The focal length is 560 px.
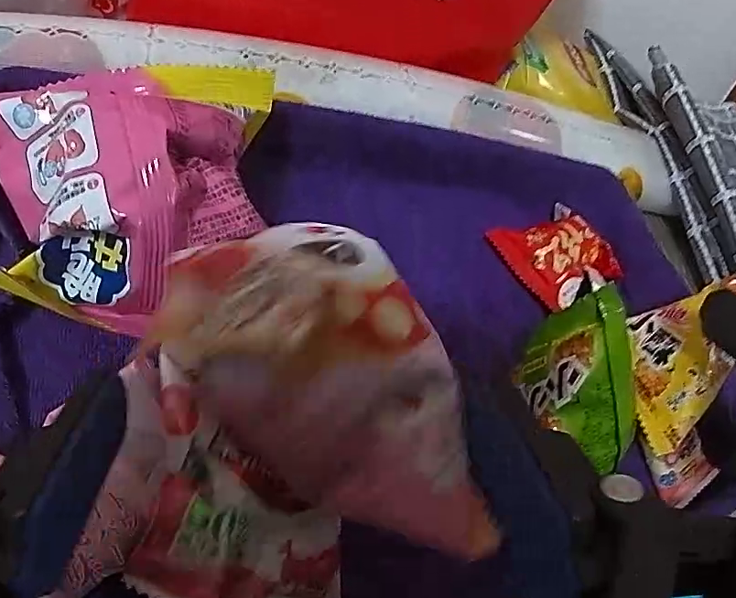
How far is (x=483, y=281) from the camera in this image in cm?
25.4

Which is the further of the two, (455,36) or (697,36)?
(697,36)

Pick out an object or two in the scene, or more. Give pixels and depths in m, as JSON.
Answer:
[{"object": "purple cloth", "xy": [398, 167], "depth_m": 0.255}, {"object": "pink packet", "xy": [88, 158], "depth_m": 0.130}]

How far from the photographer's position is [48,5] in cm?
20.9

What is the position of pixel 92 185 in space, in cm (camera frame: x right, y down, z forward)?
(-7.0, -2.8, 12.9)

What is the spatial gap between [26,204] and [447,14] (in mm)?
234

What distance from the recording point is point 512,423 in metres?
0.096

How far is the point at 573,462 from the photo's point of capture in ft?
0.282

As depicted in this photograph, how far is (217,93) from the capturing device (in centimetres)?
17.0

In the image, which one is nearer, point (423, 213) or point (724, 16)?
point (423, 213)

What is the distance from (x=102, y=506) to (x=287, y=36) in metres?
0.241

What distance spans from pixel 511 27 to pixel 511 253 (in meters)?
0.135

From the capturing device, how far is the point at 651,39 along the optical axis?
481mm

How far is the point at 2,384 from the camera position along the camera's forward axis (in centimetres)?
13.3

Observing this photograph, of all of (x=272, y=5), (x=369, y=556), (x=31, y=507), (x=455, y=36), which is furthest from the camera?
(x=455, y=36)

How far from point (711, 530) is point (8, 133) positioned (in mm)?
192

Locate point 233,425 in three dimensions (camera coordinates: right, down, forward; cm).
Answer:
(-3.0, 2.9, 12.3)

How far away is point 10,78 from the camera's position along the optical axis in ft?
0.522
